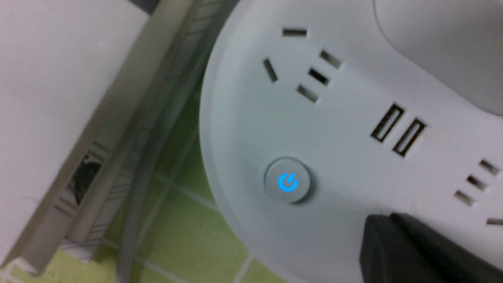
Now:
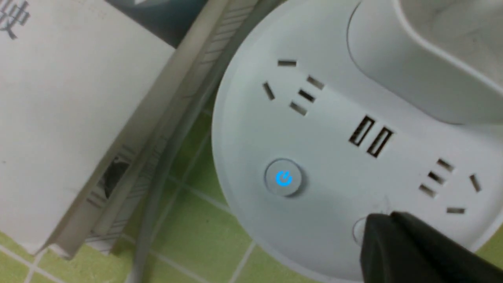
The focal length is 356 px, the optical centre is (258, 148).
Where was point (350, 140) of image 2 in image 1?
[372, 134]
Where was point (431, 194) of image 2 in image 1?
[469, 202]
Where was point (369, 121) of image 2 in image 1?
[397, 110]
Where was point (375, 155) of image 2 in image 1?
[402, 153]
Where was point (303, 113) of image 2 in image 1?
[314, 99]
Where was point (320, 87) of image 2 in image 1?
[337, 65]
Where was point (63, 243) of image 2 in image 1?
[29, 257]
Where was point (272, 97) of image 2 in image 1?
[274, 78]
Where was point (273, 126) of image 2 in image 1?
[275, 117]
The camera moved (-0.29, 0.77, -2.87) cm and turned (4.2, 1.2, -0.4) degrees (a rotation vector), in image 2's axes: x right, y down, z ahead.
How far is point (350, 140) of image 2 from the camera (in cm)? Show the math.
Match in image 1: (372, 134)
Lens distortion: small
With the camera's turn undone = (372, 134) rotated by (-4.2, -1.2, 0.4) degrees = (364, 161)
Parallax in y = 161 - 140 = 21 px
Pixels from centre = 161 - 148 = 13 px
Depth = (focal length · move down - pixels from centre · move ahead) / parallax = (356 · 0.77 - 13 · (-2.87)) / 21 = (274.12 - (-37.31)) / 21 = 311.43 / 21 = 14.8 cm
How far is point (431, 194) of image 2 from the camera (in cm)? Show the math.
Match in image 1: (469, 202)
Lens distortion: small
With the camera's turn undone = (469, 202) rotated by (-4.2, -1.2, 0.4) degrees = (461, 230)
Parallax in y = 230 - 194 = 36 px
Pixels from centre = 230 - 148 = 82 px
Depth = (focal length · move down - pixels from centre · move ahead) / parallax = (356 · 0.77 - 82 · (-2.87)) / 36 = (274.12 - (-235.34)) / 36 = 509.46 / 36 = 14.2 cm
